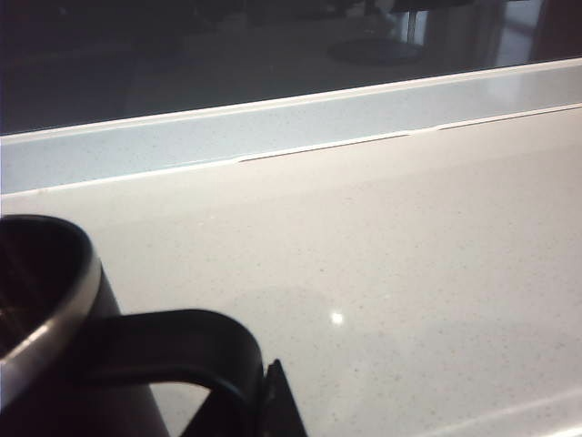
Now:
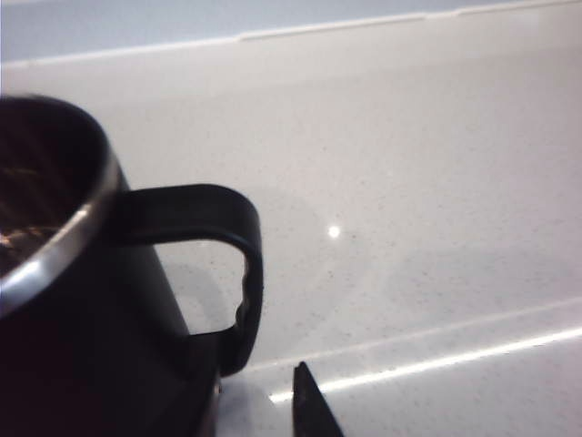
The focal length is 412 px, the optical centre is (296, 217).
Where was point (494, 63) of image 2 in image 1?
[476, 176]
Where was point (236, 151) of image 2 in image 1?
[235, 277]
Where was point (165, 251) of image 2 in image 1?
[163, 396]
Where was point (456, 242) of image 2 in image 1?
[460, 374]
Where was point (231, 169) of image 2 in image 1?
[230, 298]
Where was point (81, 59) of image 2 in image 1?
[89, 186]
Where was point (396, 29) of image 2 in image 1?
[382, 146]
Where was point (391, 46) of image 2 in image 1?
[379, 163]
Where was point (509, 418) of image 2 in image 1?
out of view
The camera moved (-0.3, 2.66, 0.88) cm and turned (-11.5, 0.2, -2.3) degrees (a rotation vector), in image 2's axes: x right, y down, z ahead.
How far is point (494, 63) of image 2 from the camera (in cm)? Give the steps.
Match in image 1: (476, 176)
Lens distortion: small
Corrected for the turn = (476, 176) rotated by (11.5, -0.2, 2.3) degrees = (485, 97)
Parallax in y = 97 − 63 = 34 px
Pixels from centre = 97 − 217 = -120 px
Depth = (focal length × move down − pixels from centre × move ahead) ÷ parallax = (412 × 2.66 − (-120) × 0.88) ÷ 34 = (1095.92 − (-105.6)) ÷ 34 = 1201.52 ÷ 34 = 35.3 cm
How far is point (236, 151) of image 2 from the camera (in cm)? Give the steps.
Match in image 1: (235, 277)
Lens distortion: small
Corrected for the turn = (235, 277) rotated by (11.5, -0.2, 2.3) degrees = (233, 191)
Parallax in y = 191 − 151 = 40 px
Pixels from centre = 191 − 217 = -26 px
Depth = (focal length × move down − pixels from centre × move ahead) ÷ parallax = (412 × 2.66 − (-26) × 0.88) ÷ 40 = (1095.92 − (-22.88)) ÷ 40 = 1118.8 ÷ 40 = 28.0 cm
